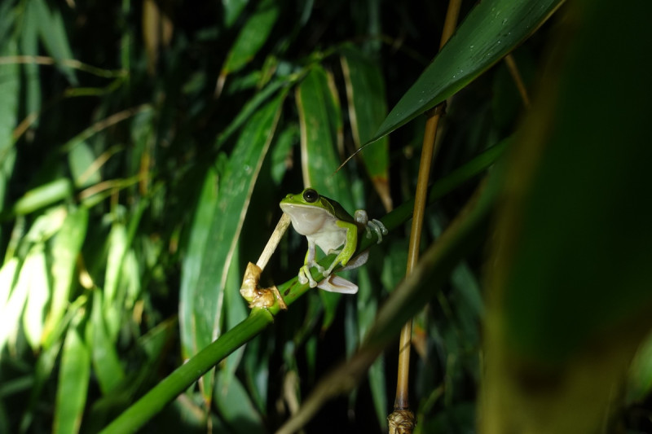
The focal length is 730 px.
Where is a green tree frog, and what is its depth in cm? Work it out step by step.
Pixel: (329, 236)
Opposite edges: (304, 190), (357, 291)
Size in the image = sqrt((357 - 304)**2 + (291 - 190)**2) = 114 px
Physical size ~ 5.7 cm
Distance = focal length * physical size / size in the image = 730 * 5.7 / 114 = 36.5 cm
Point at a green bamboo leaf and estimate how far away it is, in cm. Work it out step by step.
Pixel: (221, 232)
Opposite edges: (184, 357), (282, 93)
Size in the image = sqrt((282 - 184)**2 + (357 - 93)**2) = 282 px
Physical size ~ 16.4 cm
Distance = focal length * physical size / size in the image = 730 * 16.4 / 282 = 42.5 cm
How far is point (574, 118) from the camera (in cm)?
17.4
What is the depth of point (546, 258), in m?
0.173
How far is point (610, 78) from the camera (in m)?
0.174
